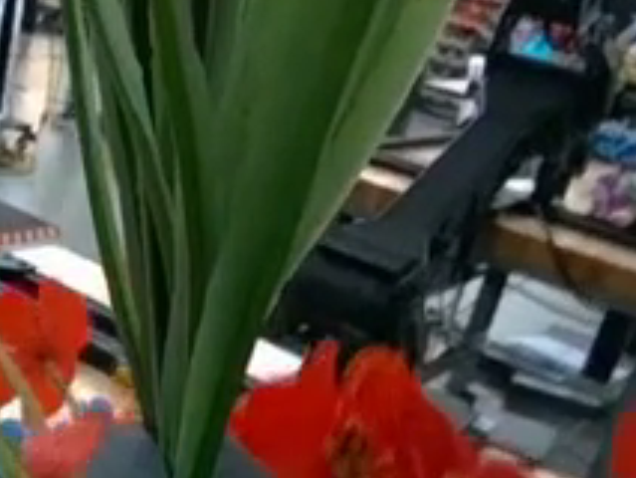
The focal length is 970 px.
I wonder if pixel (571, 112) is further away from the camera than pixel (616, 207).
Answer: No
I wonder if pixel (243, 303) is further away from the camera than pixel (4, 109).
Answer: No
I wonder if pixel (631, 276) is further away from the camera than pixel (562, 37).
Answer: Yes
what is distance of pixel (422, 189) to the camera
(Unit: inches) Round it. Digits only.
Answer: 28
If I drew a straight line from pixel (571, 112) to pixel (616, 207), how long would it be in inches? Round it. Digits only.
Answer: 46
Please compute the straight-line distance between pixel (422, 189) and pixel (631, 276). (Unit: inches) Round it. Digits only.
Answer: 37
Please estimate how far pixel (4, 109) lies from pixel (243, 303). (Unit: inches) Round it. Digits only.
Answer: 187
